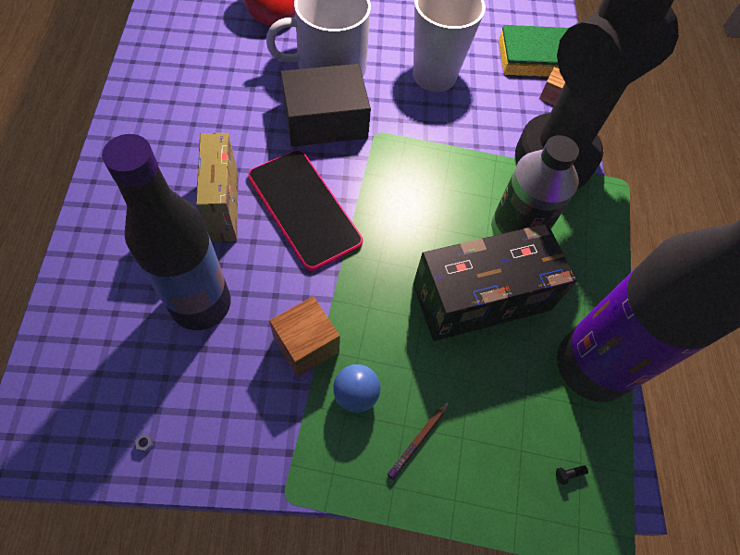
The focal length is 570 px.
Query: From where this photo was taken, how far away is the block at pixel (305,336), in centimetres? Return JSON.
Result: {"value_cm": 50.9}
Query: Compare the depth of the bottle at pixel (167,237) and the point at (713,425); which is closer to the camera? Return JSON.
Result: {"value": "bottle at pixel (167,237)"}
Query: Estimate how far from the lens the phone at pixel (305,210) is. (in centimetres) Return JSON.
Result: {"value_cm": 61.5}
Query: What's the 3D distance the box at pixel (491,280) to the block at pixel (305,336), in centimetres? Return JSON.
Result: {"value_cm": 17.6}
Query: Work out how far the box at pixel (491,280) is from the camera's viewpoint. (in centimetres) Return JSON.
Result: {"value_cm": 52.0}
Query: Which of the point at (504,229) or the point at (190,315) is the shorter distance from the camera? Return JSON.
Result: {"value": "point at (190,315)"}
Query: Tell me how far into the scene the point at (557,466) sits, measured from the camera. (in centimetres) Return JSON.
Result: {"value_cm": 51.7}
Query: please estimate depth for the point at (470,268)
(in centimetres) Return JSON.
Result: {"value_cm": 52.4}
